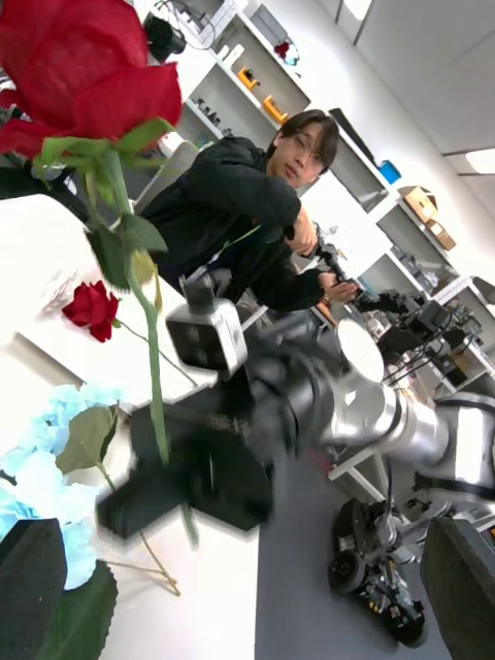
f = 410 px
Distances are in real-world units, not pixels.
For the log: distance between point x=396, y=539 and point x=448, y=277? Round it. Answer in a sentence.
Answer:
The vector from point x=396, y=539 to point x=448, y=277 has a length of 2.4 m.
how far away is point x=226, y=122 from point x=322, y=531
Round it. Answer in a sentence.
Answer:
Between point x=322, y=531 and point x=226, y=122, the distance is 3.1 m.
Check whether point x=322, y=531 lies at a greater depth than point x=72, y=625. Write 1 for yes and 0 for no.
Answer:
1
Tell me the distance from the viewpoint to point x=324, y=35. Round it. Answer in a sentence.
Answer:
The distance between the lens and point x=324, y=35 is 3.5 m.
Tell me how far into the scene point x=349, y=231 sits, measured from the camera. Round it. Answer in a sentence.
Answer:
Looking through the camera, point x=349, y=231 is about 2.9 m away.
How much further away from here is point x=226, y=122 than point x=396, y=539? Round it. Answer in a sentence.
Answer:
The depth of point x=226, y=122 minus the depth of point x=396, y=539 comes out to 1.1 m.
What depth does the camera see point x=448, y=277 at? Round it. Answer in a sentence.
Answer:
The depth of point x=448, y=277 is 3.6 m.
